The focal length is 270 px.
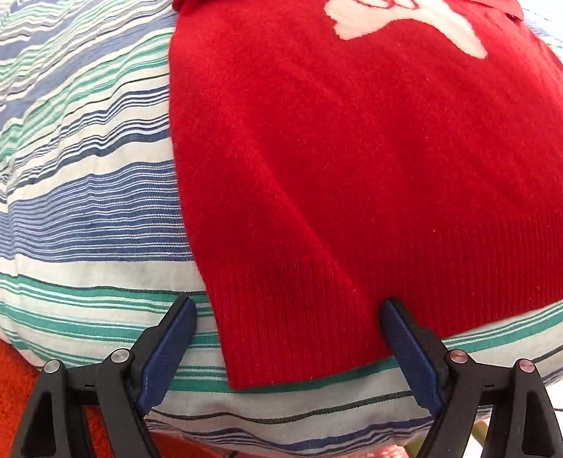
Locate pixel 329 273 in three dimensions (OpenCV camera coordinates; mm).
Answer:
(20, 18, 107)

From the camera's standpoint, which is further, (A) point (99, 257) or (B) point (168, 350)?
(A) point (99, 257)

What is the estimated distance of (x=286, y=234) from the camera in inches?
4.37

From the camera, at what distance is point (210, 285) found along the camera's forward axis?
0.11 m

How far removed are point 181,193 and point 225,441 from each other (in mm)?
129

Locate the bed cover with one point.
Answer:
[52, 160]

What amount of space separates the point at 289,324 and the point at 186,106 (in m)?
0.13

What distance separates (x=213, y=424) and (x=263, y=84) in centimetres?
17.8

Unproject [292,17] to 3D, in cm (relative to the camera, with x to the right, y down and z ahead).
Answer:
(0.7, -15.1, 14.6)

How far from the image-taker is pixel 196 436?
0.10 meters

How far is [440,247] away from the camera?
10.4 cm

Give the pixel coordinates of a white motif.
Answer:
(412,14)

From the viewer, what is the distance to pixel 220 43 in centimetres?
14.6

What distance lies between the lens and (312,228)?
0.371 ft

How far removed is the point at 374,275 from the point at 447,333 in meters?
0.05

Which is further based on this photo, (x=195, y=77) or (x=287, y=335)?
(x=195, y=77)

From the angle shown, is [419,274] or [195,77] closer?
[419,274]

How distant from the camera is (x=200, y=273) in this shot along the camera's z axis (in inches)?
4.58

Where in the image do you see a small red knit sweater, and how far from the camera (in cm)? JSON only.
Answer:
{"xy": [376, 151], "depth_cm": 11.7}

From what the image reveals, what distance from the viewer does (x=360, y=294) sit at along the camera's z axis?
0.349 feet
